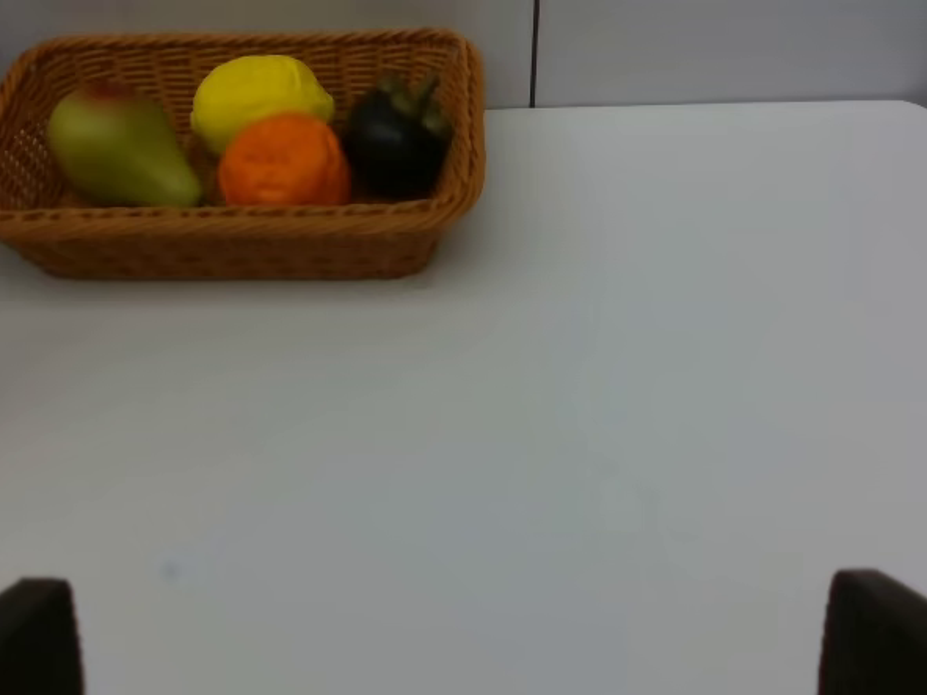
**Determine whether the light basket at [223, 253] is positioned to the right of the gripper in the frame. Write 1 for yes and 0 for no.**
0

**In gripper-forward terms, how far away is the light basket from the tips?**
0.411 m

